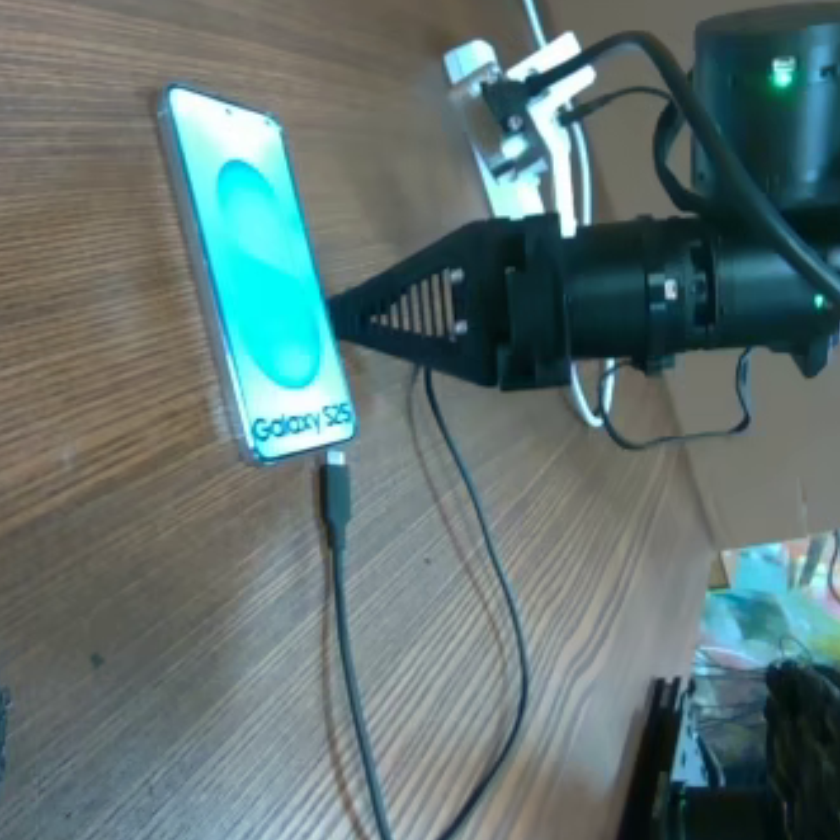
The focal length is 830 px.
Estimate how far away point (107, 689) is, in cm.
22.9
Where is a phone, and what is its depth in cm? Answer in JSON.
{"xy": [285, 384], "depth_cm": 31.9}
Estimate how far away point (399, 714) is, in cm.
34.6
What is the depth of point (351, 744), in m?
0.31
